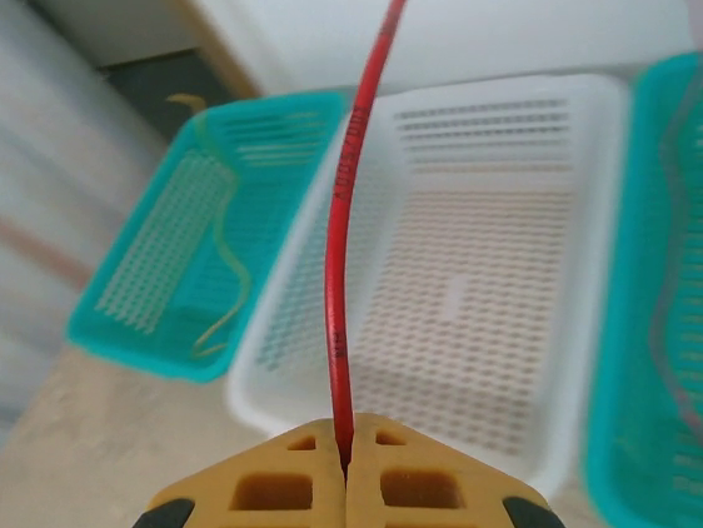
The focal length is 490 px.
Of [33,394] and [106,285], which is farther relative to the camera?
[33,394]

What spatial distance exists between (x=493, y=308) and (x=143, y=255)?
428mm

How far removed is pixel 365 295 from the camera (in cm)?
51.2

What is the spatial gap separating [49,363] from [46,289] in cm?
11.7

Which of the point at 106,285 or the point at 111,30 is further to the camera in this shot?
the point at 111,30

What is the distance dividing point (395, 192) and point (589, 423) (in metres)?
0.339

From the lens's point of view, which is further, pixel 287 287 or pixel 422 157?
pixel 422 157

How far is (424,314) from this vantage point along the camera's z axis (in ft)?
1.557

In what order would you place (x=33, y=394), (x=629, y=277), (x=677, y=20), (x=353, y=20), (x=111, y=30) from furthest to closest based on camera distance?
(x=111, y=30) → (x=33, y=394) → (x=353, y=20) → (x=677, y=20) → (x=629, y=277)

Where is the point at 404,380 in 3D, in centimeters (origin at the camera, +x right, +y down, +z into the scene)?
(4.8, 10.6, 44.9)

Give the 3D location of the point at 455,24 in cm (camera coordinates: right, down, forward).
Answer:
(11.1, -25.4, 52.0)

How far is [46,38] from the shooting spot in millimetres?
693

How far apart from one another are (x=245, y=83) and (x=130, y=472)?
55.4 cm

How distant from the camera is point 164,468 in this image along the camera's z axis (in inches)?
20.62

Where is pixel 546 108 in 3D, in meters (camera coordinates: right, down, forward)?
(0.176, -0.141, 0.444)

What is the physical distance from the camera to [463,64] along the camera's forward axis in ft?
1.848

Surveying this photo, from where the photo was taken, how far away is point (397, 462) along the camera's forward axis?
73 millimetres

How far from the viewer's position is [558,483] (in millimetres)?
272

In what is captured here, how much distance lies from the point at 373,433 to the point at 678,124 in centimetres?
43.5

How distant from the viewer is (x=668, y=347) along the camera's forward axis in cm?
37.3

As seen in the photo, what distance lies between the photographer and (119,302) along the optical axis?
0.593m

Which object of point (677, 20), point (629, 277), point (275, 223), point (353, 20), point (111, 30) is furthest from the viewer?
point (111, 30)

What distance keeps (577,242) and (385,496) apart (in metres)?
0.423
